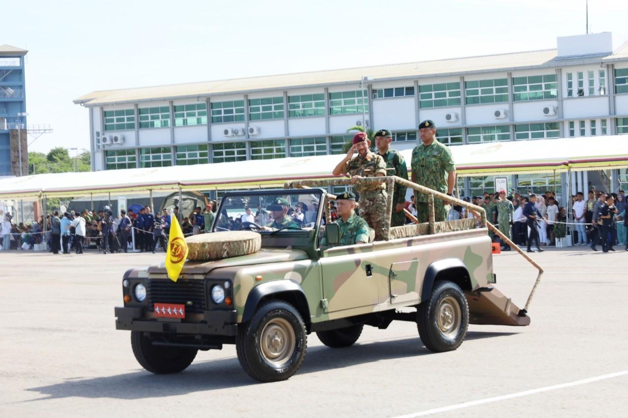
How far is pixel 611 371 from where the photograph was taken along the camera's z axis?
28.8 ft

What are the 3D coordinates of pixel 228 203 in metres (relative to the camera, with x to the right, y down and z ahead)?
(-0.93, -0.06, 10.33)

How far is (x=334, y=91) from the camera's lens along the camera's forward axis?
7094 cm

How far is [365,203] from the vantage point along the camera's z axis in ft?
34.2

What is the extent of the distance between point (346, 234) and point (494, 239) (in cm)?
2132

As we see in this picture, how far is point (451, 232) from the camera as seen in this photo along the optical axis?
10883mm

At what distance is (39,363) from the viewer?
35.1 ft

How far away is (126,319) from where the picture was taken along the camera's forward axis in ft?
30.1

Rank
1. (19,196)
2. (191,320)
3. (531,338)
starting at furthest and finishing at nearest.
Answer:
(19,196) > (531,338) > (191,320)

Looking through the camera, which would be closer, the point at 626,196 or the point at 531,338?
the point at 531,338

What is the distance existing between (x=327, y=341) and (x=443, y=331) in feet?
4.75

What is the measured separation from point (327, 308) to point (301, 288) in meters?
0.42

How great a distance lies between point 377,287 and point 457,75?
187 ft

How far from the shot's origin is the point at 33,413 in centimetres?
787

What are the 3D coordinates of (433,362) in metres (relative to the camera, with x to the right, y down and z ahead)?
(1.24, 1.59, 9.73)

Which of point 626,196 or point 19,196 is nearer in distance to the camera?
point 626,196

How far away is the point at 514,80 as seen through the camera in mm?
63750

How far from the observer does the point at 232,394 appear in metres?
8.35

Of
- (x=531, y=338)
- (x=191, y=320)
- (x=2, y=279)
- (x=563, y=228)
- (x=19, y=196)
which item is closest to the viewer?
(x=191, y=320)

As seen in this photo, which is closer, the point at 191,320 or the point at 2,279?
the point at 191,320

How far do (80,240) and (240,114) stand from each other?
36.0m

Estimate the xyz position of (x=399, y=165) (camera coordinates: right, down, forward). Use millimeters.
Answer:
(1016, -518, 11188)

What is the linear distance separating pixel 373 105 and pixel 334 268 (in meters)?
60.7
